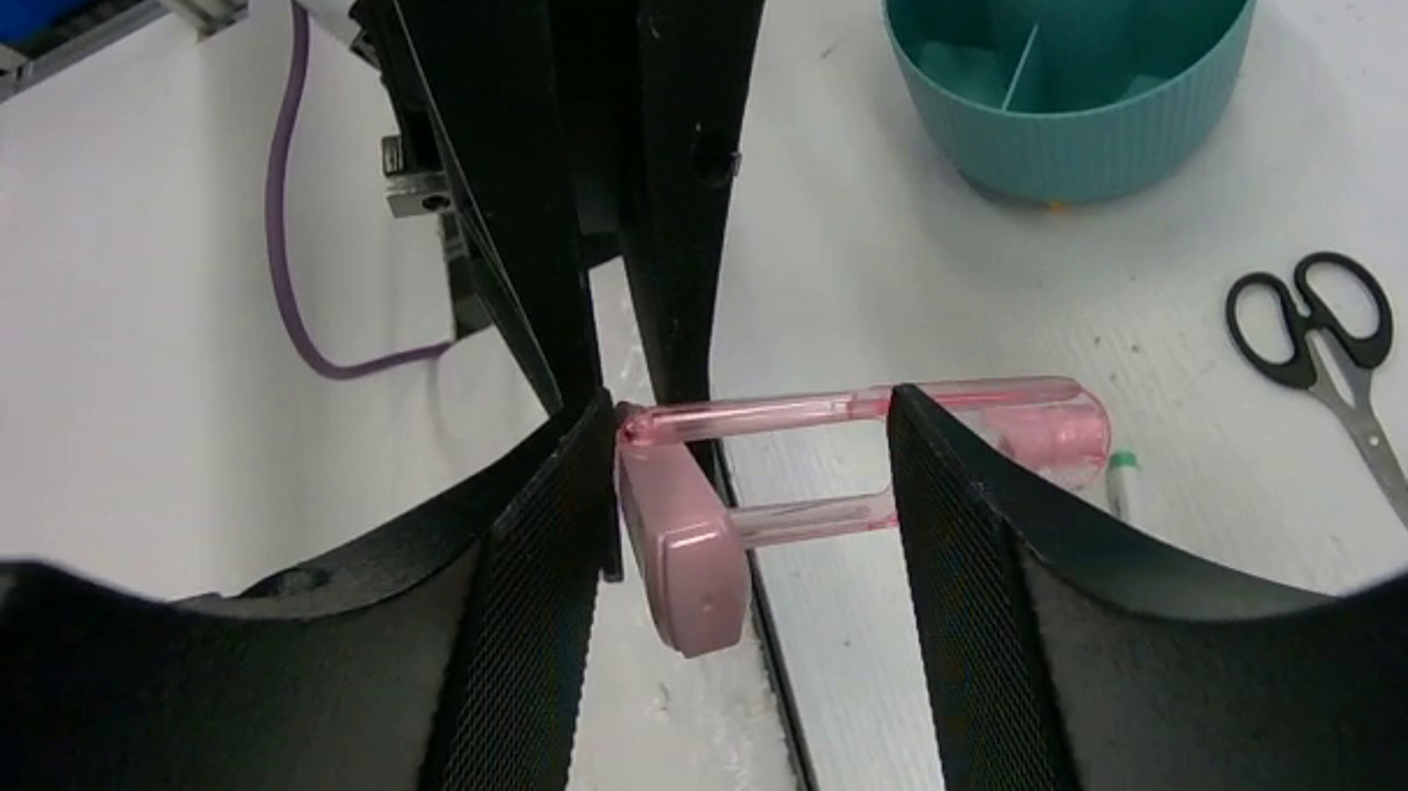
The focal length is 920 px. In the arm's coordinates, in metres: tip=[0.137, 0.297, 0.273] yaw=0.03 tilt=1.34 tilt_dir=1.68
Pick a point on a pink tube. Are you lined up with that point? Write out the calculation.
Pink tube: pixel (692, 569)
Going straight down, the gripper lands at: (769, 392)
Gap right in the picture ≈ -0.005 m
Gap up in the picture ≈ -0.032 m
Picture right, in the arm's axes = (cos(yaw), sin(yaw)) = (cos(0.03), sin(0.03)) = (1.000, 0.030)
Picture up, in the arm's axes = (-sin(yaw), cos(yaw)) = (-0.030, 1.000)
Move = gap right * picture right + gap up * picture up = -0.005 * (1.000, 0.030) + (-0.032) * (-0.030, 1.000) = (-0.004, -0.032) m
Goal = tip + move = (0.137, 0.297) + (-0.004, -0.032) = (0.133, 0.265) m
Length of the move = sqrt((-0.004)^2 + (-0.032)^2) = 0.032 m
Lined up (within 0.02 m)? 0.032 >= 0.02, so no
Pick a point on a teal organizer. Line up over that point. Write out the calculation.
Teal organizer: pixel (1091, 126)
Going straight down, the gripper lands at: (769, 392)
Gap right in the picture ≈ 0.071 m
Gap up in the picture ≈ 0.149 m
Picture right, in the arm's axes = (cos(yaw), sin(yaw)) = (cos(0.03), sin(0.03)) = (1.000, 0.030)
Picture up, in the arm's axes = (-sin(yaw), cos(yaw)) = (-0.030, 1.000)
Move = gap right * picture right + gap up * picture up = 0.071 * (1.000, 0.030) + 0.149 * (-0.030, 1.000) = (0.067, 0.151) m
Goal = tip + move = (0.137, 0.297) + (0.067, 0.151) = (0.204, 0.448) m
Length of the move = sqrt(0.067^2 + 0.151^2) = 0.165 m
Lined up to begin with (within 0.02 m)? 0.165 >= 0.02, so no
